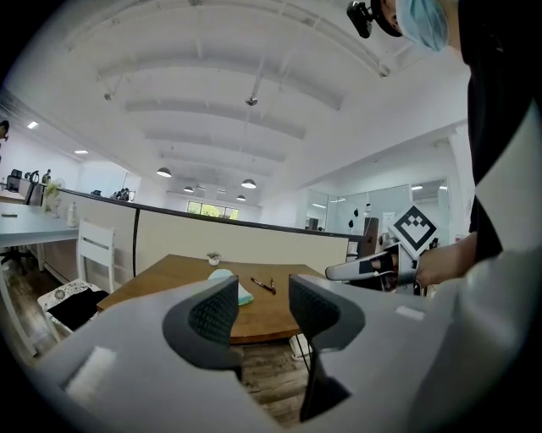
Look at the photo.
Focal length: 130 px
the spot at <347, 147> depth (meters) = 1.90
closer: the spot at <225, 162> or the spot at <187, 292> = spot at <187, 292>
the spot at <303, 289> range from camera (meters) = 0.09
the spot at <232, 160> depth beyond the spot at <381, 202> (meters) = 1.89
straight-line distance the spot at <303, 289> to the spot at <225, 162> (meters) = 5.50
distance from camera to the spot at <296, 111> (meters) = 2.58
